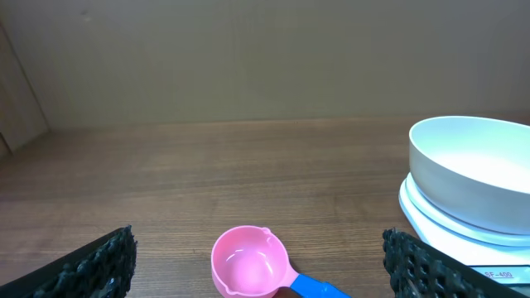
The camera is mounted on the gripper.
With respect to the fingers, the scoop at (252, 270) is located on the left.
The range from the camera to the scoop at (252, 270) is 0.28 m.
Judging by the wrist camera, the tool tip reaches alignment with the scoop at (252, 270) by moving down.
